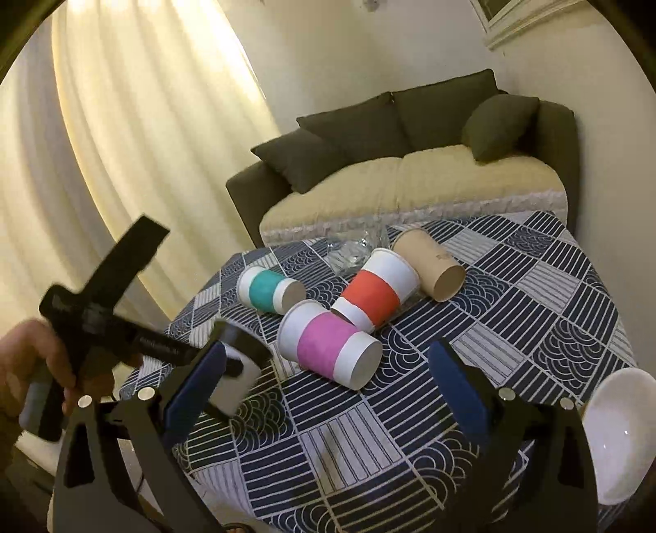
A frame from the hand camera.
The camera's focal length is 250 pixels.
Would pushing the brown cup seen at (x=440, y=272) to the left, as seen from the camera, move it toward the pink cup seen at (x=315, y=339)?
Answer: yes
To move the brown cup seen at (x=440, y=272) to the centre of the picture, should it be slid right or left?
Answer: left
